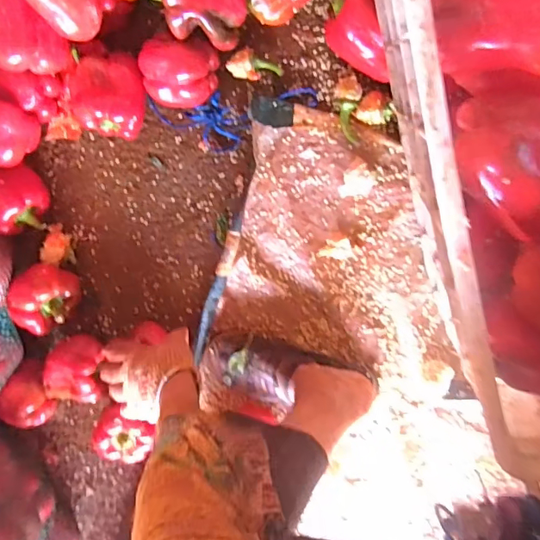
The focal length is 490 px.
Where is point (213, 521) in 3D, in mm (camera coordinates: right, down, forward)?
(-41, 175, 370)

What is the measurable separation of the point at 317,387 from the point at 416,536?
0.29 meters

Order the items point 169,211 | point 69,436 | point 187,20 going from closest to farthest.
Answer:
point 187,20 → point 169,211 → point 69,436

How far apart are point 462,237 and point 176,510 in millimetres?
287

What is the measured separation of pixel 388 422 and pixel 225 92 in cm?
51.6

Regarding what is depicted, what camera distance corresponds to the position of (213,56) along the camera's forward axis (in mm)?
611

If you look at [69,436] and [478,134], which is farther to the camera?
[69,436]

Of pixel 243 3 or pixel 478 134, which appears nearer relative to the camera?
pixel 478 134

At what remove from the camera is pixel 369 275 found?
68.3 cm

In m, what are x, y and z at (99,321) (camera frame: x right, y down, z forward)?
(-0.258, 0.074, 0.750)

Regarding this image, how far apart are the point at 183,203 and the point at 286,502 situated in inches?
15.74

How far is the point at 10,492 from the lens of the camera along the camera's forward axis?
68.1cm

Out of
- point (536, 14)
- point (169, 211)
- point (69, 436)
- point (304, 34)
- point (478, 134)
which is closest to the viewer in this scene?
point (536, 14)

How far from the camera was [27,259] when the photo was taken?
0.72 meters

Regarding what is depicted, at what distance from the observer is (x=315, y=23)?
2.072 ft

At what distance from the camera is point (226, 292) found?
71.1 cm

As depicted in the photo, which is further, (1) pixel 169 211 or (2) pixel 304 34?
(1) pixel 169 211

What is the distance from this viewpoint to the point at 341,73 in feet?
2.09

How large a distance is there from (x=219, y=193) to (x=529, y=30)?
452 mm

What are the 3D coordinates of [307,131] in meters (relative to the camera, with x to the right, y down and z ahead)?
(0.052, -0.194, 0.657)

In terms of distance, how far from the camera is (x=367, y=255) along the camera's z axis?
26.70 inches

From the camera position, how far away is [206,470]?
41.9 centimetres

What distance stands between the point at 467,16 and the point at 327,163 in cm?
33.8
